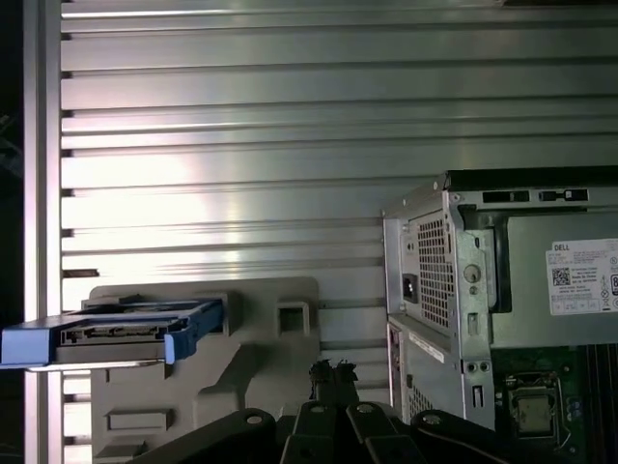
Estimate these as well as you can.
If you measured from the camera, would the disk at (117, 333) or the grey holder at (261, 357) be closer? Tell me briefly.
The disk is closer.
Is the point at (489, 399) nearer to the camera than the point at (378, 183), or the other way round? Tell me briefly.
That would be the point at (489, 399).
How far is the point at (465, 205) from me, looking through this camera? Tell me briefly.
Roughly 0.209 meters.
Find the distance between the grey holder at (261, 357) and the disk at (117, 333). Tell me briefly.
They're about 0.169 meters apart.
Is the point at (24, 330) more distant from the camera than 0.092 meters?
Yep.
